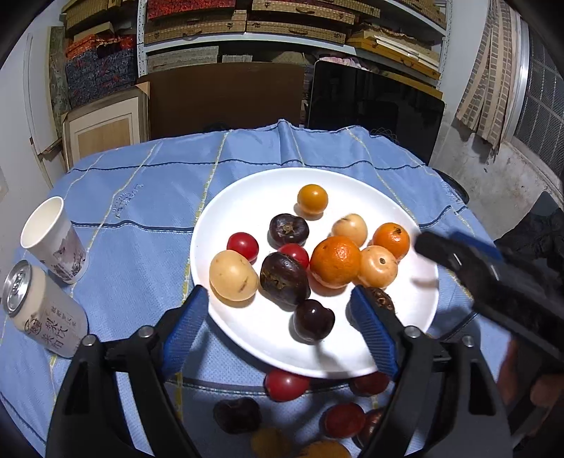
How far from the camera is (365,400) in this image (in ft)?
0.419

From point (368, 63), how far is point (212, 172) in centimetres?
131.4

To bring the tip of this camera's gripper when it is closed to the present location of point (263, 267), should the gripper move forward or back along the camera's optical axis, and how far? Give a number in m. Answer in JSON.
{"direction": "forward", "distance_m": 0.042}

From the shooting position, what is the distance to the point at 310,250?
22.7 centimetres

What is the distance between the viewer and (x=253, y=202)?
25.7 cm

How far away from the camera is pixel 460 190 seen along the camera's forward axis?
103.8 cm

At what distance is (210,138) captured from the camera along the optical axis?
41.2 centimetres

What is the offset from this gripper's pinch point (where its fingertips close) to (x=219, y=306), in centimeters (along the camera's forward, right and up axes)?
(2.1, -4.4, -2.1)

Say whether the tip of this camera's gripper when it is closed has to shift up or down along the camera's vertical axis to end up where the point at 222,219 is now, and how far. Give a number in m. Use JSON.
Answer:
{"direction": "up", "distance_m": 0.049}

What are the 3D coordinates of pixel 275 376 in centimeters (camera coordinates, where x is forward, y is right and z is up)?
(12.4, -0.2, -9.8)

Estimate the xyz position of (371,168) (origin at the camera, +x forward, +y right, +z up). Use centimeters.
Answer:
(37.2, 17.5, 12.1)

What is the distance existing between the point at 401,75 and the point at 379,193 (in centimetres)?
125.2

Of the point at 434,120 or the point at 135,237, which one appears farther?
the point at 434,120

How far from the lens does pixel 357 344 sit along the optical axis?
6.16 inches

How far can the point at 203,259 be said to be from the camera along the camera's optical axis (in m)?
0.181

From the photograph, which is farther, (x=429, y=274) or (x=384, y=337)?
(x=429, y=274)

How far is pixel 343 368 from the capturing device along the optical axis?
4.86 inches

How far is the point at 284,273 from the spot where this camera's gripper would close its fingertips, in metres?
0.035

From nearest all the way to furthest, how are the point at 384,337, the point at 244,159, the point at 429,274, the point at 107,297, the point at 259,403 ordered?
the point at 384,337, the point at 259,403, the point at 107,297, the point at 429,274, the point at 244,159

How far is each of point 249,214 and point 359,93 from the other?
1.110 metres

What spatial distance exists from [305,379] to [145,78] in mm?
1309

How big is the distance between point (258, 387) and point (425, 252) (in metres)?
0.152

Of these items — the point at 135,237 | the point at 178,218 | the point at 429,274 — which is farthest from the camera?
the point at 178,218

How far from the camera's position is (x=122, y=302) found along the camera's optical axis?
0.165 meters

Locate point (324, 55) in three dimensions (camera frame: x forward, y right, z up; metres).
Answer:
(0.915, 0.263, 1.017)

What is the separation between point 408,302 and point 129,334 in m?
0.269

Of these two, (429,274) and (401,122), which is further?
(401,122)
